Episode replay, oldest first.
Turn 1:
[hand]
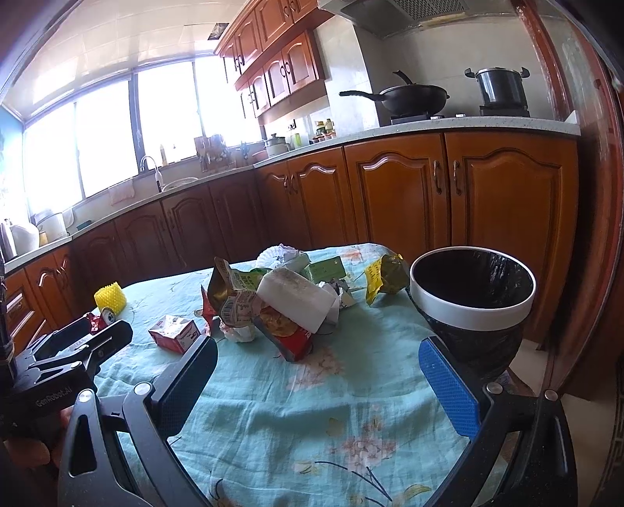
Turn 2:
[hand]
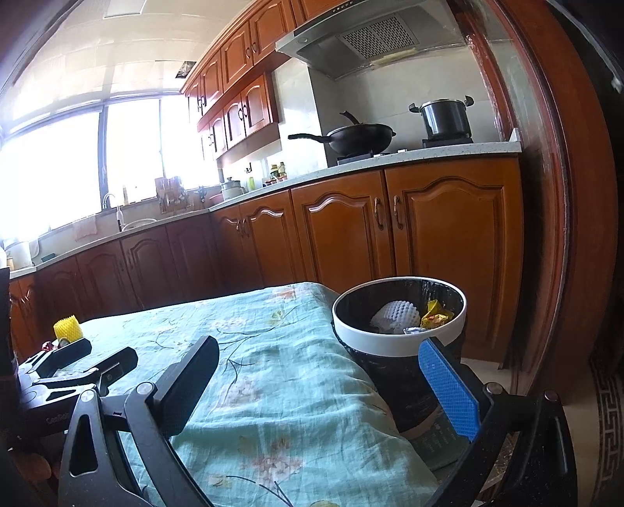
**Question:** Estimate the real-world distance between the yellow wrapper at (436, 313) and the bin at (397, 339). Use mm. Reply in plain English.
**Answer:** I get 138 mm.

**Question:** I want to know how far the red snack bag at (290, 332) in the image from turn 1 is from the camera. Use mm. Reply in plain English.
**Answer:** Its depth is about 262 mm.

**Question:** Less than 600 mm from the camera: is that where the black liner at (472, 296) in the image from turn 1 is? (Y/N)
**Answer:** Y

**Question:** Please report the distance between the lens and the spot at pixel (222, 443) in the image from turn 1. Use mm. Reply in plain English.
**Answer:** Maybe 164 mm.

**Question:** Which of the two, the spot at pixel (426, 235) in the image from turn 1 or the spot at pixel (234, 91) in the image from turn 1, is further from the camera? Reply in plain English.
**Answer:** It would be the spot at pixel (234, 91) in the image from turn 1.

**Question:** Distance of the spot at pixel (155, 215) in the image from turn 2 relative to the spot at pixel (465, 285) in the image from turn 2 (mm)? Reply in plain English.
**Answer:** I get 2189 mm.

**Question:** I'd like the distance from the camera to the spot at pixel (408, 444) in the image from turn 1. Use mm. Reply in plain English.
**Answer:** Maybe 141 mm.

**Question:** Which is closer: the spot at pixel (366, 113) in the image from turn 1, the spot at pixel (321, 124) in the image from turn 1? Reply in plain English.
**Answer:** The spot at pixel (366, 113) in the image from turn 1, it seems.

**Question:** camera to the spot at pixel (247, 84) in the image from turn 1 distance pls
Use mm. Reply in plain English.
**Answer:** About 1660 mm.

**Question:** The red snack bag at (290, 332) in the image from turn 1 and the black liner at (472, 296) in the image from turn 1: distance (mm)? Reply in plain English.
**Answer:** 340 mm

